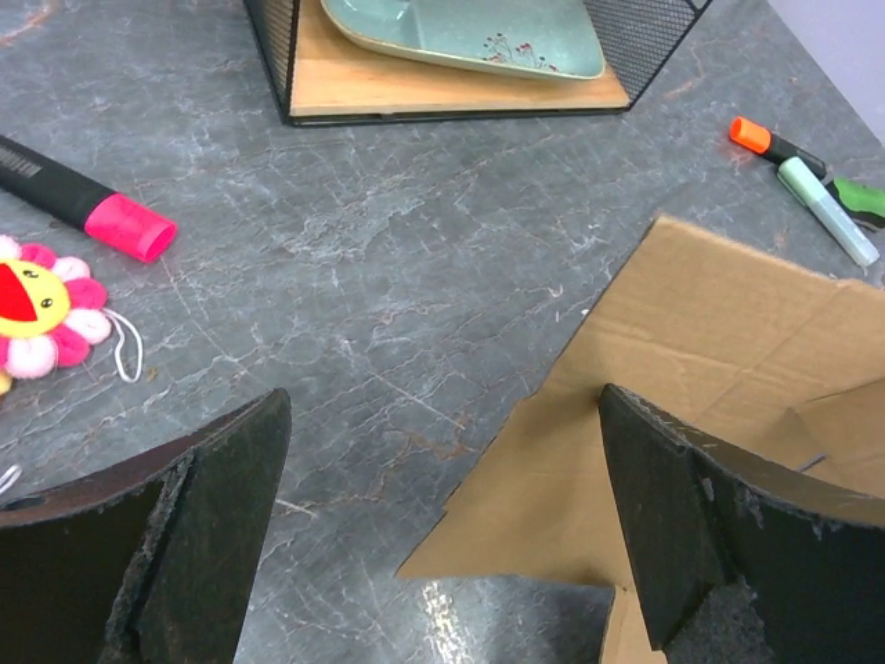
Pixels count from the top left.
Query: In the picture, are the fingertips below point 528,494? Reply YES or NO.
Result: NO
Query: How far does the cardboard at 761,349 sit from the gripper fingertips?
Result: 8.9 centimeters
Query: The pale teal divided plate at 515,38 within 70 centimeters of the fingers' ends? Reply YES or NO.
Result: YES
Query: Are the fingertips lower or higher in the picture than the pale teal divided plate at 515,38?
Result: lower
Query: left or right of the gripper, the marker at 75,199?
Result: left
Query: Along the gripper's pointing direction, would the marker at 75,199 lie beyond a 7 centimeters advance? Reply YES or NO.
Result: YES
